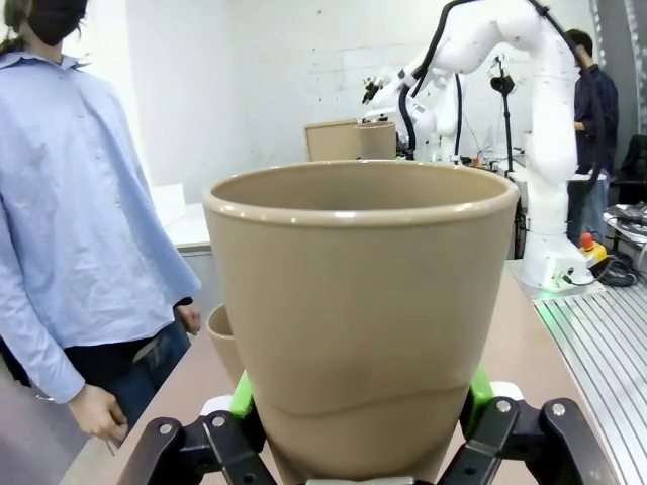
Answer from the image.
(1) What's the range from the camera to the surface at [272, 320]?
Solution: The surface at [272, 320] sits about 2.9 inches away.
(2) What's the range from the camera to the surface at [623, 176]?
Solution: The surface at [623, 176] sits about 85.3 inches away.
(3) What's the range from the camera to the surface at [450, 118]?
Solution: The surface at [450, 118] sits about 72.1 inches away.
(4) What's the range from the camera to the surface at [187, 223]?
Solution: The surface at [187, 223] sits about 57.3 inches away.
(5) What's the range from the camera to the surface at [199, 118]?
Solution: The surface at [199, 118] sits about 92.2 inches away.
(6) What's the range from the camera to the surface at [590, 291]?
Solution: The surface at [590, 291] sits about 31.4 inches away.
